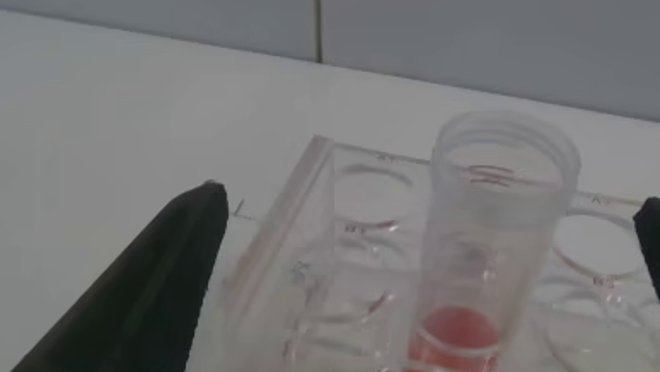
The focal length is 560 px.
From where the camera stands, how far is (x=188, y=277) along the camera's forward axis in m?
0.103

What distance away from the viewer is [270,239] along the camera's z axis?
26.0 centimetres

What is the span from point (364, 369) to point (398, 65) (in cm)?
22.6

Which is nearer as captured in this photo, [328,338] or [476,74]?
[328,338]

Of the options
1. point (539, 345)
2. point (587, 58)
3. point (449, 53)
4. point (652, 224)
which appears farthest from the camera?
point (449, 53)

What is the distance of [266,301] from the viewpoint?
0.232m

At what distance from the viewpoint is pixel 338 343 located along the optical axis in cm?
20.7

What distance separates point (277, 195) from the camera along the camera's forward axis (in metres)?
0.283

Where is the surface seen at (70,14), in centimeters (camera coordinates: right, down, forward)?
(-18.6, -12.3, 43.0)

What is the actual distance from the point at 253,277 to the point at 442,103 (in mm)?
175

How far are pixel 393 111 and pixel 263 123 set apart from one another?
78mm

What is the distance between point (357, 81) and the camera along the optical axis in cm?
36.8

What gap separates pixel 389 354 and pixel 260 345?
0.052 metres

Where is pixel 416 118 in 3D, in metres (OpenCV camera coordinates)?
(0.053, -0.040, 0.335)

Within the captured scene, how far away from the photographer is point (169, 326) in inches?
3.71

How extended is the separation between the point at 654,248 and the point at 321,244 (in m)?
0.165

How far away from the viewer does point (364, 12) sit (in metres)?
0.356

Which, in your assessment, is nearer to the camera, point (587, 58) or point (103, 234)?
point (103, 234)

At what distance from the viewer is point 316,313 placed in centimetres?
22.0

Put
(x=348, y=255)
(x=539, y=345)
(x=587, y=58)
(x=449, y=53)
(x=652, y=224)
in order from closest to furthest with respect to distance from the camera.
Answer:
(x=652, y=224)
(x=539, y=345)
(x=348, y=255)
(x=587, y=58)
(x=449, y=53)

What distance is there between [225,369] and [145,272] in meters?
0.127

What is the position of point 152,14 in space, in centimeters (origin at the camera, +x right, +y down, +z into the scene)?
(-12.1, -11.8, 40.8)
